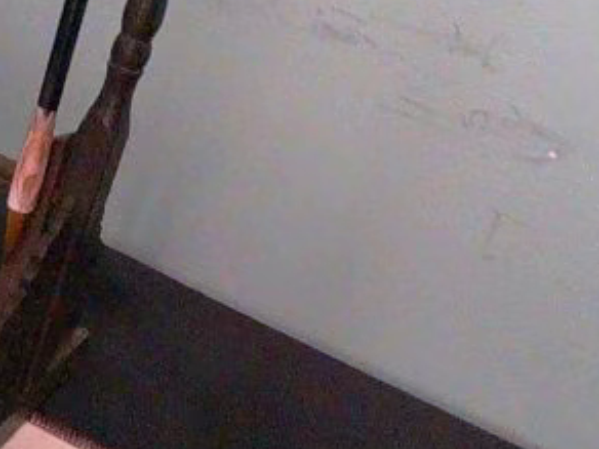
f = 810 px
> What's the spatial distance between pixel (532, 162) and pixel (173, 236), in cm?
Close to 20.2 cm.
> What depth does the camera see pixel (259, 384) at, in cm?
About 40.9 cm.
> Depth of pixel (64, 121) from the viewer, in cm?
Maybe 45.9 cm.
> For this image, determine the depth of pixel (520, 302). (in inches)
Roughly 16.8 in.
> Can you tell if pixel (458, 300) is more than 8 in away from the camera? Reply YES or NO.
YES
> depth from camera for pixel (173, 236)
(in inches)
Approximately 18.3 in.
